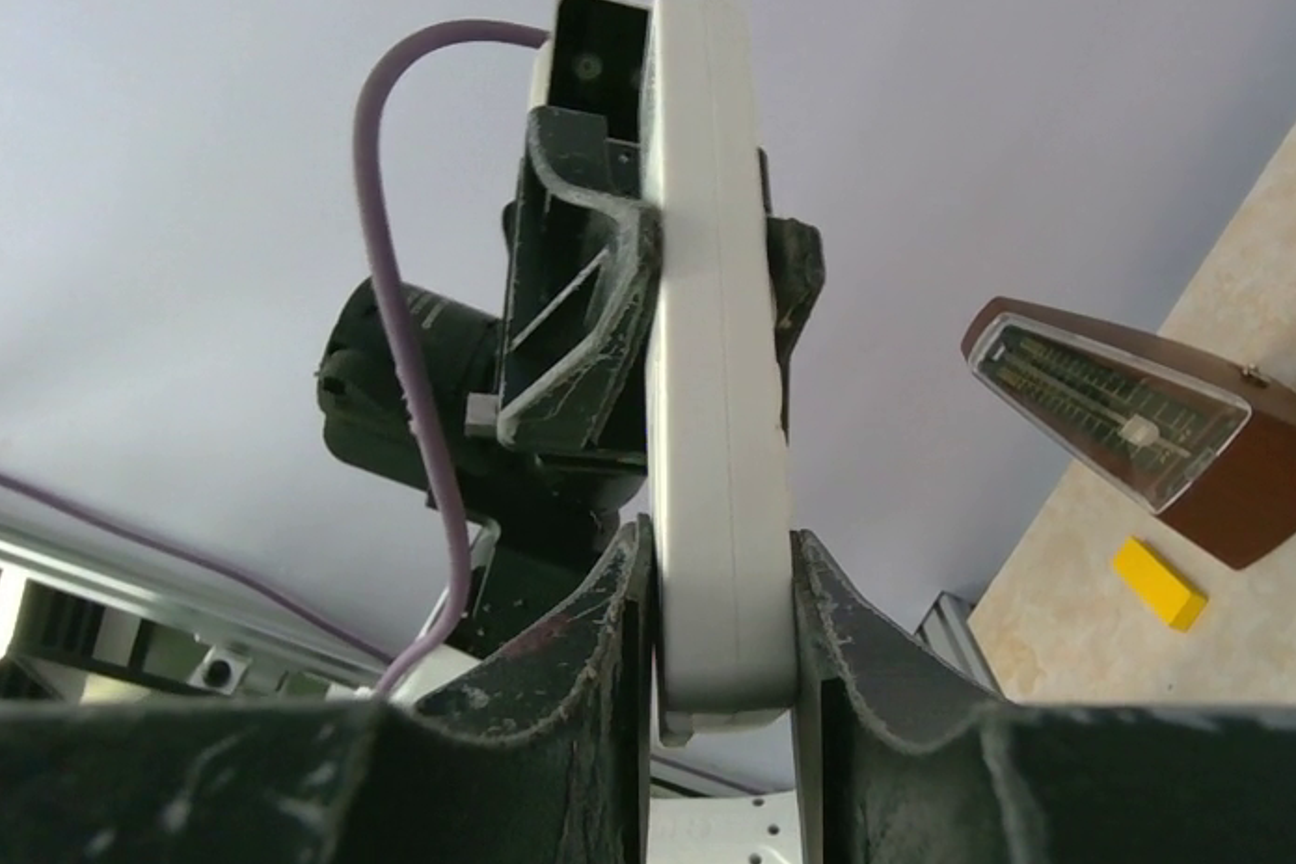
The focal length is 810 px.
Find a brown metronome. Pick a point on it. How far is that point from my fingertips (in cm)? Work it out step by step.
Where the fingertips would meet: pixel (731, 545), depth ≈ 14.9 cm
Brown metronome: pixel (1194, 432), depth ≈ 42.9 cm
Forward = object depth - fingertip depth = 42.9 - 14.9 = 28.0 cm
Right of the fingertips ≈ 24.1 cm
Down from the fingertips ≈ -2.1 cm
Total distance = √(forward² + right² + down²) = √(28.0² + 24.1² + (-2.1)²) = 37.0 cm
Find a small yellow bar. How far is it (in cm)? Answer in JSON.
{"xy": [1166, 591], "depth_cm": 49.4}
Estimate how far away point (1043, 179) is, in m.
0.63
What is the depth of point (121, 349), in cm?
64.9
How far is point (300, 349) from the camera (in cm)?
65.5
